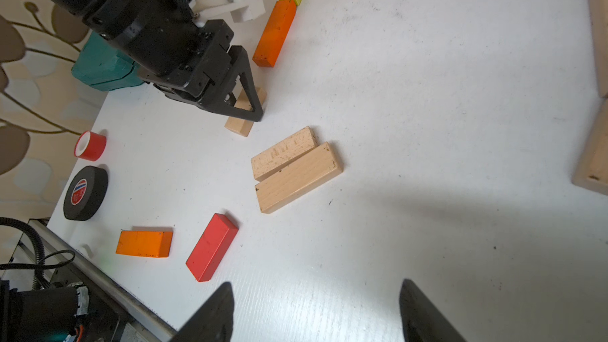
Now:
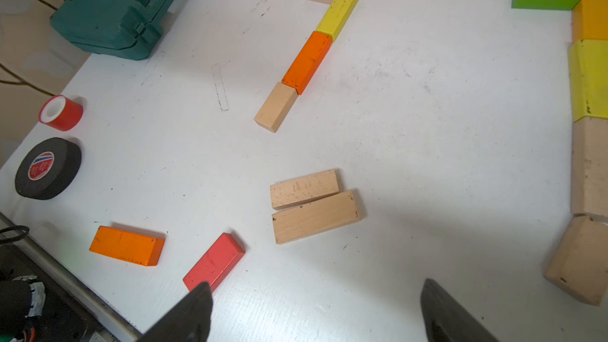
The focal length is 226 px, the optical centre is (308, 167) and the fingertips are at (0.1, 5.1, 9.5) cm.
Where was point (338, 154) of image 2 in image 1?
[314, 111]
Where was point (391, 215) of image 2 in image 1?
[375, 158]
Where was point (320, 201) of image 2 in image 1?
[297, 161]
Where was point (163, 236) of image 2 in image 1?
[171, 229]
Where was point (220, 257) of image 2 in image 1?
[214, 236]
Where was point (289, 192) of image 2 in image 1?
[268, 160]
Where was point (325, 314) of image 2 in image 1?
[318, 274]
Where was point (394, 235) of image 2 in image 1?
[380, 178]
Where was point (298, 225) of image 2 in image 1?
[279, 189]
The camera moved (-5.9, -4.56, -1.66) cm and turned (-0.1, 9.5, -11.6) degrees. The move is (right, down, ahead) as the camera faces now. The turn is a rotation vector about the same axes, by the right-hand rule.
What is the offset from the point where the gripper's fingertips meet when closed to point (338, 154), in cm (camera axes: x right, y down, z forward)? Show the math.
Match in image 1: (314, 111)
Lens distortion: small
With the camera's turn undone = (314, 111) rotated by (0.1, -9.5, 11.6) degrees = (288, 109)
Parallax in x = 288 - 338 = -50 px
Pixels from centre = 288 - 308 = -20 px
Depth = (focal length * move right - pixels from centre * move ahead) / parallax = (226 * (-5.9) - (-20) * (-1.66)) / (-50) = (-1333.4 - 33.2) / (-50) = -1366.6 / (-50) = 27.3 cm
Right of the camera = (x - centre x) * depth / focal length = (338 - 308) * 27.3 / 226 = 3.6 cm
Down from the camera = (y - centre y) * depth / focal length = (154 - 167) * 27.3 / 226 = -1.6 cm
From the fingertips = (right, down, depth) - fingertips = (3.6, -1.6, 27.3) - (0.1, 5.1, 9.5) = (3.5, -6.7, 17.8) cm
Between the fingers? no
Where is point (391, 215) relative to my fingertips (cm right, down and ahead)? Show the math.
Match in image 1: (375, 158)
Lens distortion: small
With the camera's turn undone = (375, 158) rotated by (0.1, -9.5, 11.6) degrees = (337, 167)
Parallax in x = 337 - 391 = -54 px
Pixels from centre = 337 - 308 = 29 px
Depth = (focal length * move right - pixels from centre * move ahead) / parallax = (226 * (-5.9) - 29 * (-1.66)) / (-54) = (-1333.4 - (-48.14)) / (-54) = -1285.26 / (-54) = 23.8 cm
Right of the camera ≈ 8.7 cm
Down from the camera ≈ 4.7 cm
From the fingertips = (right, down, depth) - fingertips = (8.7, 4.7, 23.8) - (0.1, 5.1, 9.5) = (8.6, -0.4, 14.3) cm
Between the fingers? no
